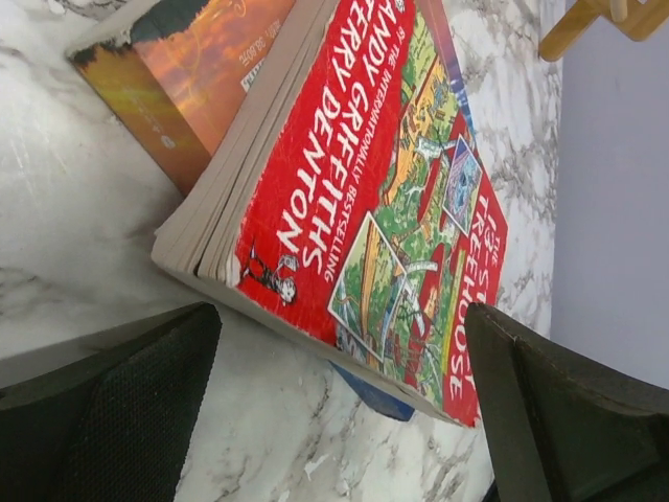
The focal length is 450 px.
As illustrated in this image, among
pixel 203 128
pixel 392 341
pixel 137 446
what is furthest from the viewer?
pixel 392 341

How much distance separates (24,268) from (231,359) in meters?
0.073

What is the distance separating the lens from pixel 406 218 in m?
0.173

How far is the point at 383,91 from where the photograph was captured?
0.153 meters

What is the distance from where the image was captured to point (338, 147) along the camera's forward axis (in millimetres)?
134

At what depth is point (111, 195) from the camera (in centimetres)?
12.6

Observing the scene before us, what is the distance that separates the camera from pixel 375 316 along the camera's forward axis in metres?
0.157

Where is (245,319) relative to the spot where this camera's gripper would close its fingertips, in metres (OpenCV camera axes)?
(-0.035, 0.005, 0.019)

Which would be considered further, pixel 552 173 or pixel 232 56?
pixel 552 173

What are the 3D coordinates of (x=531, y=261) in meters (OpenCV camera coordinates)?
(0.254, 0.014, 0.567)

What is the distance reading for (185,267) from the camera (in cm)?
10.5

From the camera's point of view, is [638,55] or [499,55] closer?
[499,55]

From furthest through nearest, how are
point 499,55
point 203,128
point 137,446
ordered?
point 499,55
point 203,128
point 137,446

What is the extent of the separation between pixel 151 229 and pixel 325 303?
56 millimetres

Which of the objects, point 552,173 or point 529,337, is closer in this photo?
point 529,337

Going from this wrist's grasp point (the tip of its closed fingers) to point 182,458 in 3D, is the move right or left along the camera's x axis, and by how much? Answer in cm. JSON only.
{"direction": "left", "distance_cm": 4.2}

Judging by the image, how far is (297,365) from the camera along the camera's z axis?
0.194m

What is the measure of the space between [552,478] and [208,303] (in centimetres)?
10.4

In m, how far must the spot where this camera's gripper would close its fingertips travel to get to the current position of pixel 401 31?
0.101

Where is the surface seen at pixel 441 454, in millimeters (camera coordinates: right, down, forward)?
(83, 156, 341)

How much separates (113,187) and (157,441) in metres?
0.067

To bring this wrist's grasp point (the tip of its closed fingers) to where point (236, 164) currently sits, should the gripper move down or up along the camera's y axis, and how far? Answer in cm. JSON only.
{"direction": "up", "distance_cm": 4.2}

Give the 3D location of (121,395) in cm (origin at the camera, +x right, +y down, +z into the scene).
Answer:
(-4.1, 2.8, 8.9)

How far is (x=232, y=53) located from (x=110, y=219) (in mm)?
55

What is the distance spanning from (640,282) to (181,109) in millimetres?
759

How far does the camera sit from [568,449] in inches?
3.01

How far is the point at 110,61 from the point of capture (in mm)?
108
